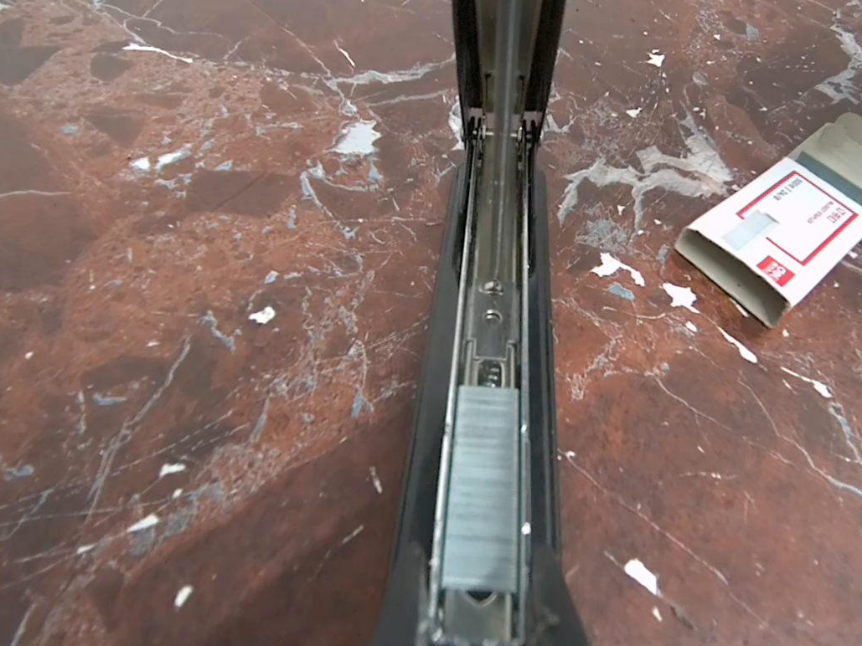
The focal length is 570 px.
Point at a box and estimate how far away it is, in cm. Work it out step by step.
Location: (779, 233)
Opposite edges: (767, 169), (849, 250)
Apparent span = √((849 − 767)² + (250 − 169)²) = 115 px
Actual span ≈ 3.9 cm
Distance from the camera = focal length × actual span / apparent span = 570 × 3.9 / 115 = 19.3 cm
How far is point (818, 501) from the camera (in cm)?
14.5
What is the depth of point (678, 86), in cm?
26.5
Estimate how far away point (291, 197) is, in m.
0.185
